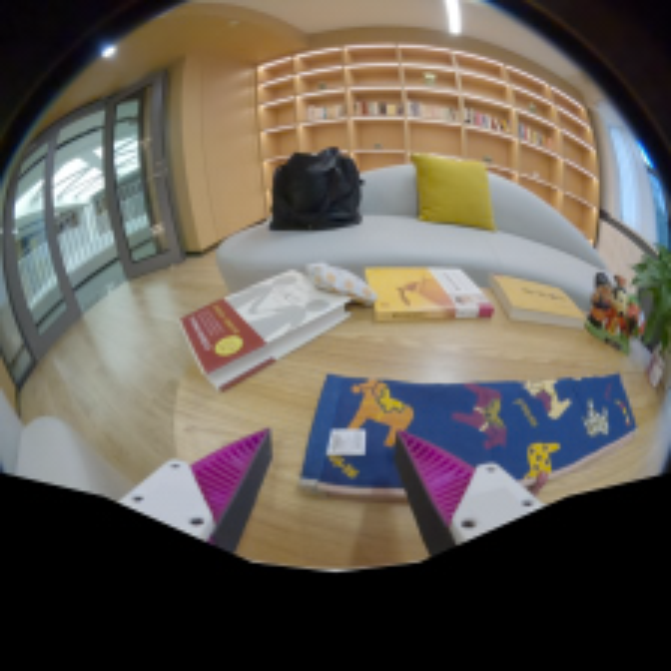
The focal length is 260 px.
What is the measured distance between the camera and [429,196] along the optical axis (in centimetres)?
105.6

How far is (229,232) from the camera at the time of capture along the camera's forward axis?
228.2cm

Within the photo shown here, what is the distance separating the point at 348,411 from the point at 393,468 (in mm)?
74

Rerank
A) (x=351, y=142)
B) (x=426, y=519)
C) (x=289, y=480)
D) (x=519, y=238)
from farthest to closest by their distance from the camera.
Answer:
(x=351, y=142)
(x=519, y=238)
(x=289, y=480)
(x=426, y=519)

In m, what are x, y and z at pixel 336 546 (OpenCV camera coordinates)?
(0.001, 0.161, 0.149)

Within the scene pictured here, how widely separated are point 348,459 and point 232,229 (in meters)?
2.61

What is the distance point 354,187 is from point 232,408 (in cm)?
97.6

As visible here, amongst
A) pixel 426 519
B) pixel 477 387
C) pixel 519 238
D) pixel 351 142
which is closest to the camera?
pixel 426 519

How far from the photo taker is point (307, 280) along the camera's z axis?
1.355 feet

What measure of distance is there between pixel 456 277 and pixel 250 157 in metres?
2.71

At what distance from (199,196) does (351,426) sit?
2345 millimetres

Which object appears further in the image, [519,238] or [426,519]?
[519,238]

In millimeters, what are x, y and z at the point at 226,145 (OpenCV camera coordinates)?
(-1043, -1798, 1824)

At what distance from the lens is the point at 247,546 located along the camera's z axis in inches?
5.69

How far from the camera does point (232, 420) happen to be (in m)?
0.25

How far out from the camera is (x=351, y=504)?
179mm

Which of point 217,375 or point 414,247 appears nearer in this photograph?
point 217,375

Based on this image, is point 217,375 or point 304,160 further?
point 304,160

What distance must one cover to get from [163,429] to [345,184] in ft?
3.75

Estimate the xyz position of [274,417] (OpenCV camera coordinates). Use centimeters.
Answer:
(-6.3, 8.5, 25.4)

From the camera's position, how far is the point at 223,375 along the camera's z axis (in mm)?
277

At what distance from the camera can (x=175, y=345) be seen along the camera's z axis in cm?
111.3

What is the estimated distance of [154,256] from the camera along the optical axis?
6.252 ft
